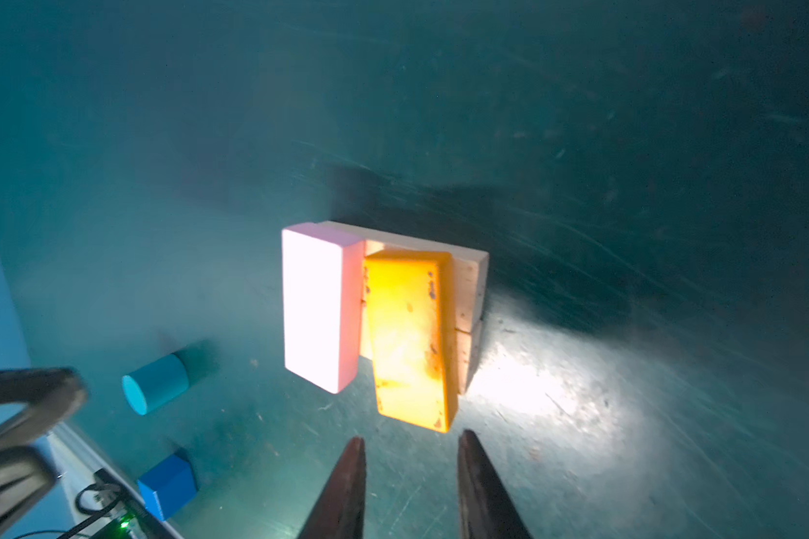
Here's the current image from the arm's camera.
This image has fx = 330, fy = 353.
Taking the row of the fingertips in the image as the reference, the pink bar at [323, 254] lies above it.
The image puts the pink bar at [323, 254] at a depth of 0.12 m.
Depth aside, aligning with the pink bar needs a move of 0.03 m left and 0.04 m up.
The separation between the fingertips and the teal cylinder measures 0.23 m.
